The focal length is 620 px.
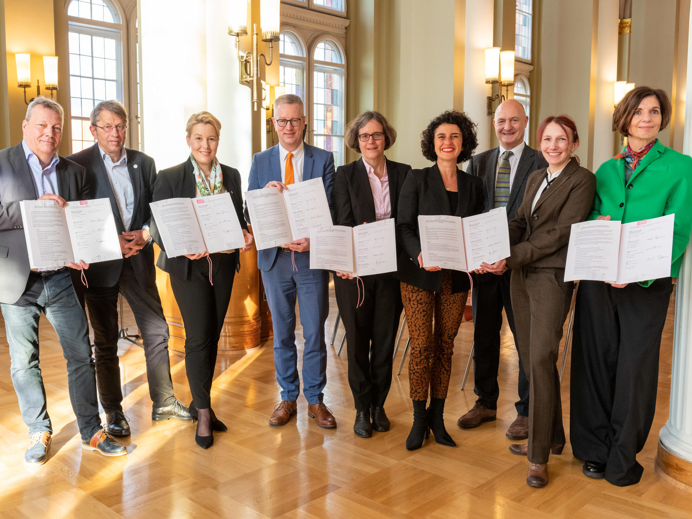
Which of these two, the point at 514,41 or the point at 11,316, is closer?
the point at 11,316

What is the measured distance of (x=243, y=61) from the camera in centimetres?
520

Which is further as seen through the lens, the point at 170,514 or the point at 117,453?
the point at 117,453

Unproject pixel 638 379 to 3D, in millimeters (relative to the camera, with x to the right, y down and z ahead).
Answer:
(1219, 500, 2610)

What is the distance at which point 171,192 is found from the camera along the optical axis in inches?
121

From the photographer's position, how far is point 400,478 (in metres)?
2.74

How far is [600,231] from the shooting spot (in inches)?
96.3

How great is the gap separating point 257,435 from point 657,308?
2.01 metres

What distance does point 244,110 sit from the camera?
5318 mm

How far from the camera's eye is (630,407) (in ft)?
8.60

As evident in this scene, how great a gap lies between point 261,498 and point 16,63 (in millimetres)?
6862

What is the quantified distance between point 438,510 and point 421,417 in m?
0.65

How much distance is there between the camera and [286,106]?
3166 mm

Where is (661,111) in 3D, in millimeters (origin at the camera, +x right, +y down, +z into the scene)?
(1261, -591, 2509)

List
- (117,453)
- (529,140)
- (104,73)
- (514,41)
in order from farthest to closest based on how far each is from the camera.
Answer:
(529,140), (514,41), (104,73), (117,453)

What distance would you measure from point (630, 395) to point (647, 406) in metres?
0.09

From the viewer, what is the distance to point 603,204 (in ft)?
8.64

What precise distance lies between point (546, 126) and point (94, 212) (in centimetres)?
204

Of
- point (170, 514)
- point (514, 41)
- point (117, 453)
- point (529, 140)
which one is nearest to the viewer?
point (170, 514)

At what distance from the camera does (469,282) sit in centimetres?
305

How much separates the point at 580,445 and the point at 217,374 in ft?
8.38

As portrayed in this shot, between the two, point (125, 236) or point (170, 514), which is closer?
point (170, 514)

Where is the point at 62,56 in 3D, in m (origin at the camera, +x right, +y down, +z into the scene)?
(-3.75, -2.69, 8.11)
